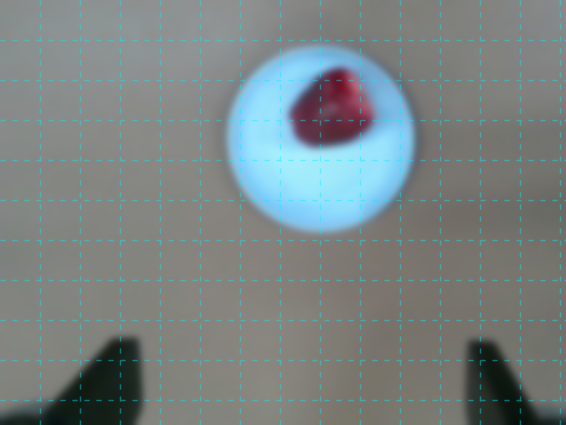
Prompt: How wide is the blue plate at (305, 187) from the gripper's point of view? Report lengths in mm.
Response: around 201 millimetres

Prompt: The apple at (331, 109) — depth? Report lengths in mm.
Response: around 532 millimetres

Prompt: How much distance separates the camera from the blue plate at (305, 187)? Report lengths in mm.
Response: around 619 millimetres

